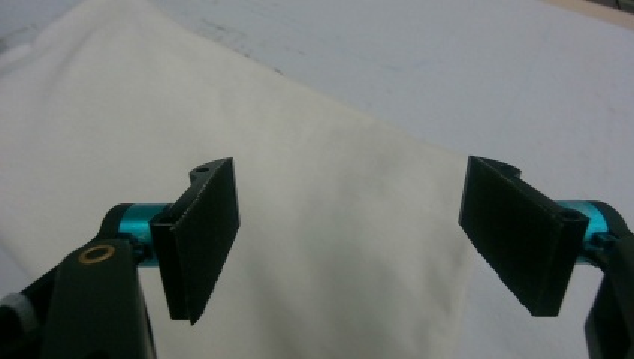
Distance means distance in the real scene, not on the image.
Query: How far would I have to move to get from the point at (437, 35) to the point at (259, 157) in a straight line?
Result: 202 millimeters
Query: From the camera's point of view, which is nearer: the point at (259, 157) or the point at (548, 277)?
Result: The point at (548, 277)
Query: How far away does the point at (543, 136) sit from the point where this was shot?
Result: 217 millimeters
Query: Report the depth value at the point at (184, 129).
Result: 206 millimeters
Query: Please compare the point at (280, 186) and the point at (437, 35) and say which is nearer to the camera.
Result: The point at (280, 186)
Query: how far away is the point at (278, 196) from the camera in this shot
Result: 179 millimeters
